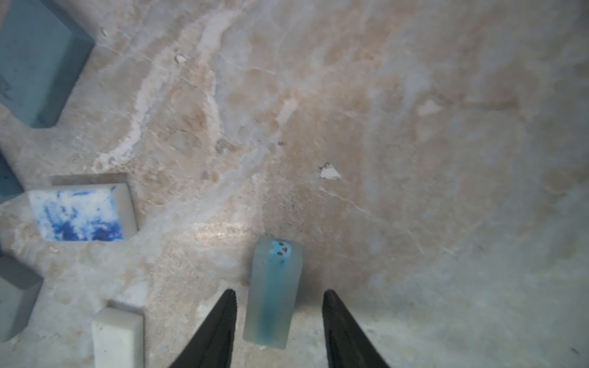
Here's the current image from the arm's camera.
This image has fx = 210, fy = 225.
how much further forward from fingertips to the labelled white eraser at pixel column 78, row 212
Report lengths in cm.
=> 1.6 centimeters.
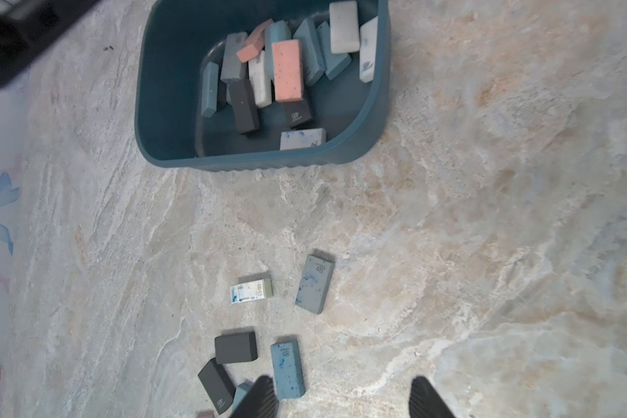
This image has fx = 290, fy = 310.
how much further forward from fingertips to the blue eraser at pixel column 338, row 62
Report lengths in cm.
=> 22.6 centimeters.
